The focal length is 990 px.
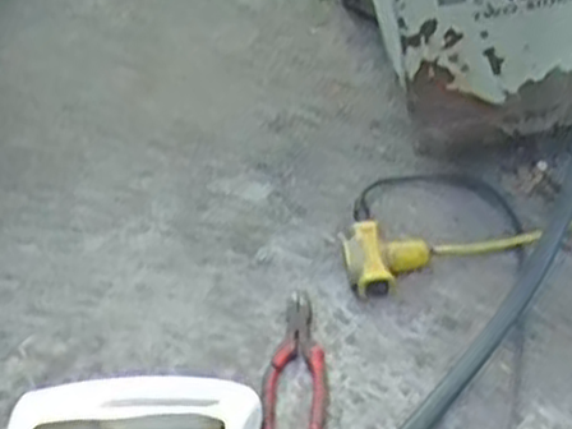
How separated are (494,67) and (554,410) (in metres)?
0.360

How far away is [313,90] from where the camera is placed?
1.333 meters

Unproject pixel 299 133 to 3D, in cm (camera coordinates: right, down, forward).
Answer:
(1.8, -10.3, 127.2)

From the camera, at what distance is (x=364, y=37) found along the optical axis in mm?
1369

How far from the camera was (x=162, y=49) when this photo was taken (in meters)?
1.446

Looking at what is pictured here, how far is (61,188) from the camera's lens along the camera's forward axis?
4.146 ft

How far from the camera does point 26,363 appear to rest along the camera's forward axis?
1.083 metres

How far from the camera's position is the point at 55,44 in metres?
1.505

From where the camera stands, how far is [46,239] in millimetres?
1204

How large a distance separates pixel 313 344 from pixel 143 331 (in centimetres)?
19.2

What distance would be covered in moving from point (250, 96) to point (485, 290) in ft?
1.507

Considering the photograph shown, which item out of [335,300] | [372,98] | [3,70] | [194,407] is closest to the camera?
[194,407]

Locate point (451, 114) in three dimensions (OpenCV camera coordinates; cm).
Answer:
(17.9, -10.9, 106.2)

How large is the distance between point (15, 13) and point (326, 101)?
21.94 inches

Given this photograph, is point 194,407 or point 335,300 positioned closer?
point 194,407

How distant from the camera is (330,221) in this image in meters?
1.149

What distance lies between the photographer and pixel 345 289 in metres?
1.076

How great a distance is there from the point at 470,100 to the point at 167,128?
43.9 cm

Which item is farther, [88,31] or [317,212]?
[88,31]

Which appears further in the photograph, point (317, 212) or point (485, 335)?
point (317, 212)

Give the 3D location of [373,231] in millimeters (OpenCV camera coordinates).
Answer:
(96, 19, 1081)

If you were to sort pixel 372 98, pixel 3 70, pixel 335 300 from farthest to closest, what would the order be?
pixel 3 70
pixel 372 98
pixel 335 300

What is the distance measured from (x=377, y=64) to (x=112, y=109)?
1.177 feet
